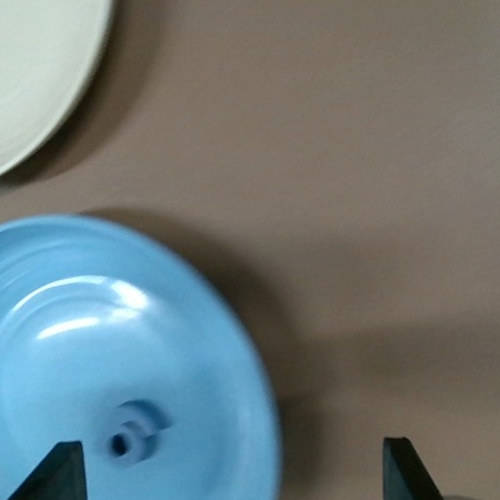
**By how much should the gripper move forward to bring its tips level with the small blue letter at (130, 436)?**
Approx. 6.4 centimeters.

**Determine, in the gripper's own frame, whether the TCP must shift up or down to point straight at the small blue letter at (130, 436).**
Down.

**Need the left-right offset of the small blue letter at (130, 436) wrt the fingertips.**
5.2 centimeters left.

